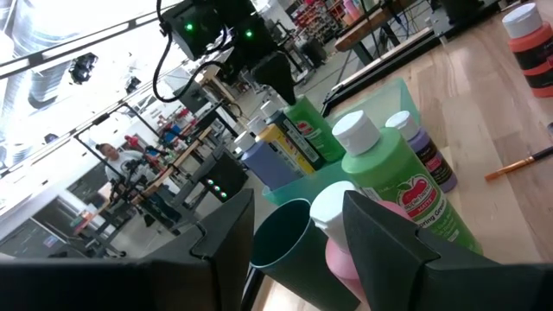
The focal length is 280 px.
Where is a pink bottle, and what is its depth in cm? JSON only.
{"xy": [325, 212], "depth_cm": 13.0}
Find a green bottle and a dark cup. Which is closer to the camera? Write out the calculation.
Green bottle: at (315, 130), depth ≈ 51.2 cm
Dark cup: at (296, 260), depth ≈ 23.3 cm
Depths: 23.3 < 51.2
Closer to the camera: dark cup
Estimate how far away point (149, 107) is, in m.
3.777
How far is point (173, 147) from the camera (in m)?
3.217
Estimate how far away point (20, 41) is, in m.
2.465
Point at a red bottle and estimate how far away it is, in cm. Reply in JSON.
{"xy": [530, 31], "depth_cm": 28.0}
